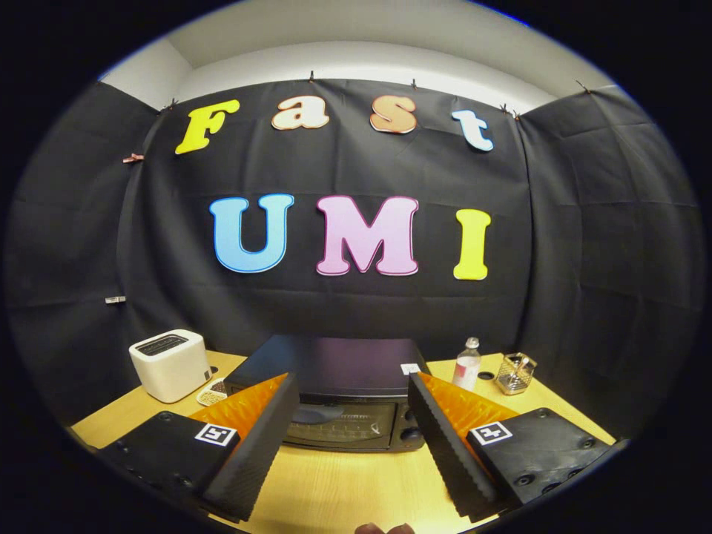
(1) If I'm looking through this camera, how far away is the toaster oven at x=336, y=392? I need it in centimeters. Round it. Just the number.
Solution: 29
(2) Is the distance from the camera to point x=404, y=262 greater than the distance to point x=356, y=366? Answer yes or no.
Solution: Yes
(3) Between point x=262, y=244 and point x=174, y=383, which is nearer the lens?
Solution: point x=174, y=383
(4) Which one is farther, camera-wise: point x=156, y=361 or point x=298, y=293?
Solution: point x=298, y=293
(5) From where this photo was taken, how far away is point x=277, y=229? I need it in centimeters. Round it. Just the number.
Solution: 80
(6) What distance is there between the toaster oven at x=336, y=392 and point x=404, y=262? I need it in centimeters. Round it. Just the number.
Solution: 63
(7) Point x=298, y=293 from point x=356, y=366, distance? I need it in centimeters. Round it. Just the number.
Solution: 49
